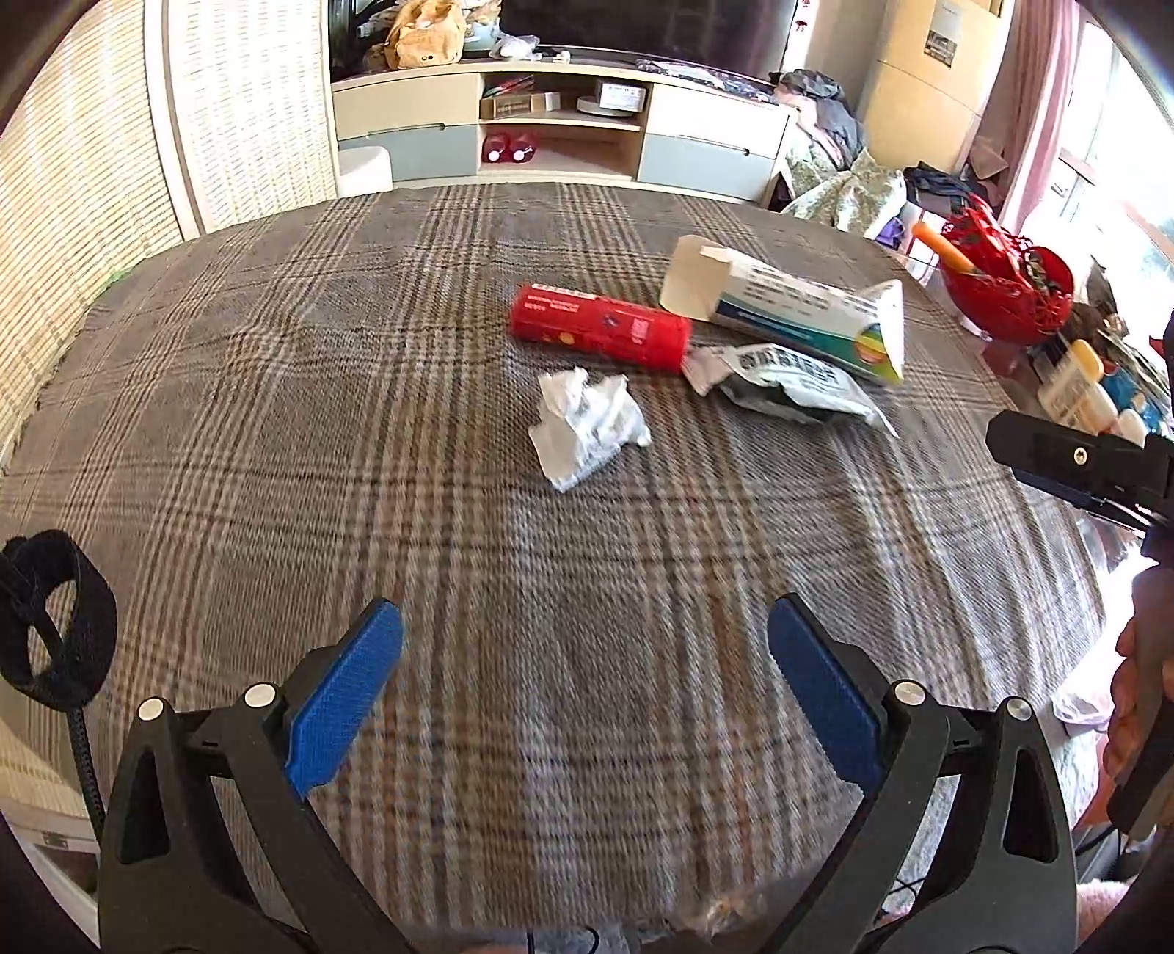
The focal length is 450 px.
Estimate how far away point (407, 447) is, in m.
0.191
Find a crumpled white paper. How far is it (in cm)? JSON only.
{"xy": [588, 428], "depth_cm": 16.9}
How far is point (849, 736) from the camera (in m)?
0.063
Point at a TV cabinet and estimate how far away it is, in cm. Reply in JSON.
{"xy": [558, 125], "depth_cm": 118.4}
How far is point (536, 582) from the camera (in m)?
0.164
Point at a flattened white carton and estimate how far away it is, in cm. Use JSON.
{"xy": [793, 309], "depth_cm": 22.7}
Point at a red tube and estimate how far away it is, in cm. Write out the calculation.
Pixel: (600, 329)
Edges: (510, 306), (688, 346)
Size in the image = sqrt((688 - 510)**2 + (346 - 306)**2) = 182 px
True size ~ 9.3 cm
Distance from the camera = focal length * true size / size in the image = 450 * 9.3 / 182 = 23.0 cm
